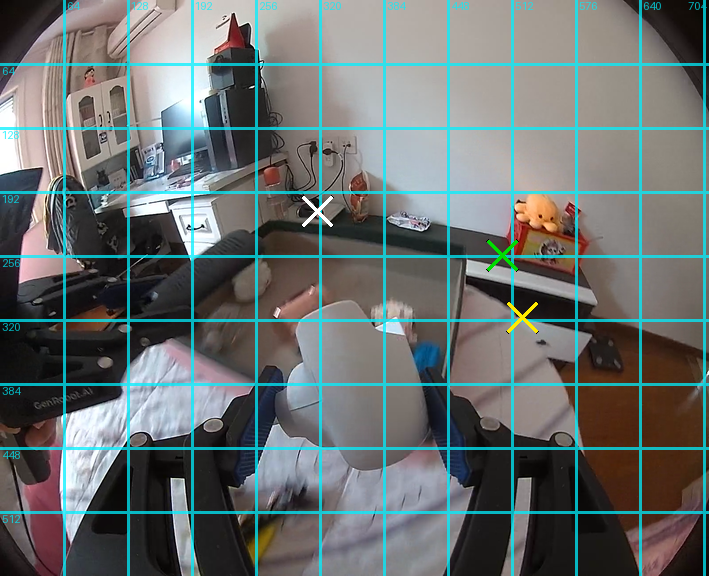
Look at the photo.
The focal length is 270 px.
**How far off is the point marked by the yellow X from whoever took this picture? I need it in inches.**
34.3 inches.

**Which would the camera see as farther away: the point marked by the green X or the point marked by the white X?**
The point marked by the white X.

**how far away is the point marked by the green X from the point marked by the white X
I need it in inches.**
31.6 inches.

